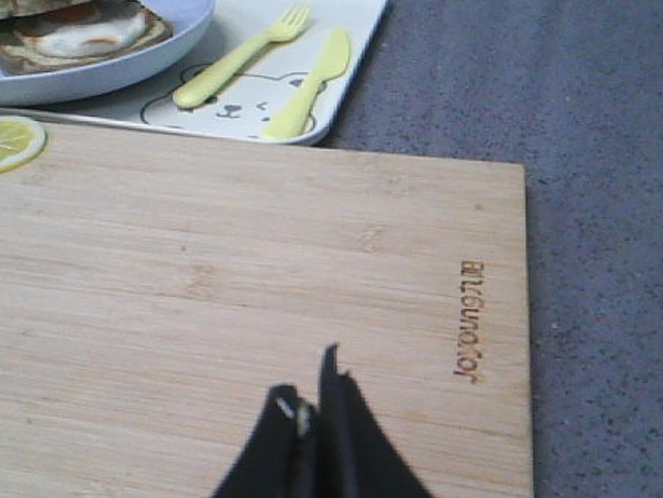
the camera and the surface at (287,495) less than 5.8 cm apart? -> No
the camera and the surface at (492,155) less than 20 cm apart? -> No
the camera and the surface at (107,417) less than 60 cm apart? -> Yes
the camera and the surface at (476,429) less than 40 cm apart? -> Yes
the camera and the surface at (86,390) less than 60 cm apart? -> Yes
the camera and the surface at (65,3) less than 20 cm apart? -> No
